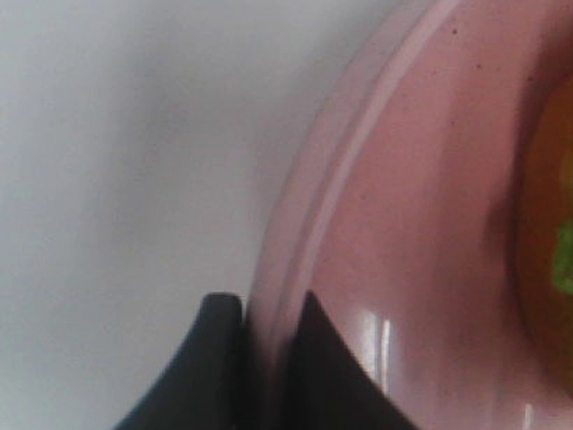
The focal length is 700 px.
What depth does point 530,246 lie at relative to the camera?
14.9cm

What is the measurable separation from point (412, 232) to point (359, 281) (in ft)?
0.049

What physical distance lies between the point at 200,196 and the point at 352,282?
0.191ft

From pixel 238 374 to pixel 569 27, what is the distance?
103 mm

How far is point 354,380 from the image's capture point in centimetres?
9.0

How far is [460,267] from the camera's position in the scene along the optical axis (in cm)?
15.0

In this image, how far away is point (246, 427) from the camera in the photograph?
98 mm

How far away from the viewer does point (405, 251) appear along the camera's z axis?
0.476ft

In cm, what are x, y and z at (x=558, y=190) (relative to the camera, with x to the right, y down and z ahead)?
(5.4, -0.5, 14.3)

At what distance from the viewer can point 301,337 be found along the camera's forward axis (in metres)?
0.104

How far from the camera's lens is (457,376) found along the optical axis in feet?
0.512

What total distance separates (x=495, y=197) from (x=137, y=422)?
9.6 cm

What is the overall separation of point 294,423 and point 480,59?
0.086m

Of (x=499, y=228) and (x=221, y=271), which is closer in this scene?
(x=499, y=228)

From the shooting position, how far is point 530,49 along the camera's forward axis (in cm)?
14.7

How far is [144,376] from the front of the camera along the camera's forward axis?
18.0 cm

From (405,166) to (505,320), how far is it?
43 millimetres

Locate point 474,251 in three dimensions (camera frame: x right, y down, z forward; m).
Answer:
(0.040, 0.008, 0.151)

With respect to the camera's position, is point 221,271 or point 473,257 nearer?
point 473,257

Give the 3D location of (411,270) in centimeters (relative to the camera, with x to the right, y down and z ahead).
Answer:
(2.6, 1.1, 14.7)
